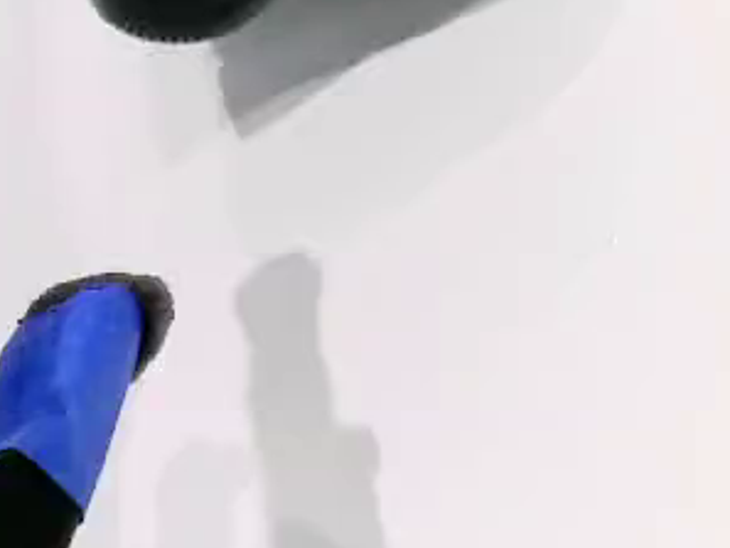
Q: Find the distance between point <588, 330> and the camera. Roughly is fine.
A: Roughly 6 inches
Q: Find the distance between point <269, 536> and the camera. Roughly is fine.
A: Roughly 7 inches
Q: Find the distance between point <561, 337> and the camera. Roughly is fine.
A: Roughly 6 inches
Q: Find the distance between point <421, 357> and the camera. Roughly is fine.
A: Roughly 6 inches
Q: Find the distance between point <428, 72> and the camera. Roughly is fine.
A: Roughly 7 inches
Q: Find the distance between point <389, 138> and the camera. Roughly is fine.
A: Roughly 7 inches
